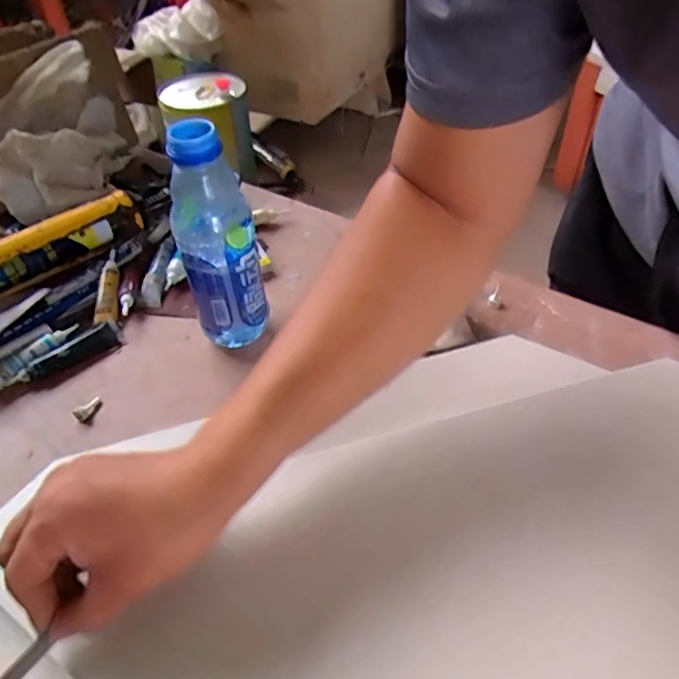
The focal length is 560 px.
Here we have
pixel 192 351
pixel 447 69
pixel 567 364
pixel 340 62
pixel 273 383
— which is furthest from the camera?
pixel 340 62

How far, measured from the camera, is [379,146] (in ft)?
7.111

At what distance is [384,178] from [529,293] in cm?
26.3

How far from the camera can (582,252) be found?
0.595 m

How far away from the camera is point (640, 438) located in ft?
1.444

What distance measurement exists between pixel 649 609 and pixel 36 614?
0.384 meters

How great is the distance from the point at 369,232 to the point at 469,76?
11.3cm

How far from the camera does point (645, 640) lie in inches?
14.68

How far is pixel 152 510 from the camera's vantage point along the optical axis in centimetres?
29.4

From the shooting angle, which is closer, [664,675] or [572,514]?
[664,675]

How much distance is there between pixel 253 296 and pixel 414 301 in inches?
7.29

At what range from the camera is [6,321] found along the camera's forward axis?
19.98 inches

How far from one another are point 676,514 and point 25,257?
602mm

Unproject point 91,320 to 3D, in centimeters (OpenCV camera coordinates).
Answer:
(-24.4, -1.8, 54.4)

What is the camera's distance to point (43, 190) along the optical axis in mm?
567

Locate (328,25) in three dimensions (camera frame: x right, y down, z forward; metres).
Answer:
(-0.036, -1.010, 1.802)

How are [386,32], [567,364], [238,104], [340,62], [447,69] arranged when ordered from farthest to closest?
[386,32]
[340,62]
[238,104]
[567,364]
[447,69]

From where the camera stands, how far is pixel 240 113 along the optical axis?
5.350 ft

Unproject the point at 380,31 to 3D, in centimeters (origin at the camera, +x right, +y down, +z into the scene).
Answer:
(15.1, -113.4, 207.1)

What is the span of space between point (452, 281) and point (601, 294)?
324mm

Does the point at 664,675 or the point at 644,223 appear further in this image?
the point at 644,223

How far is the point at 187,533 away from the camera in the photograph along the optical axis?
301 millimetres

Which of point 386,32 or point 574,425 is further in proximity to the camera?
point 386,32
